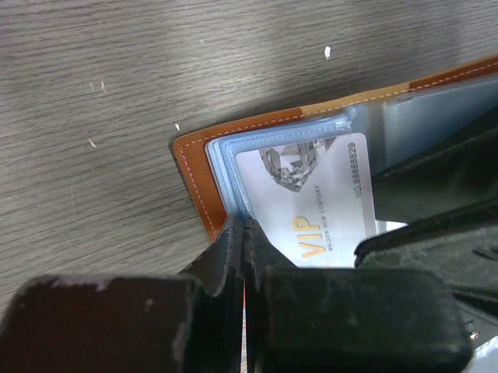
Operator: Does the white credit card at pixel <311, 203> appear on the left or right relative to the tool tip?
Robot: right
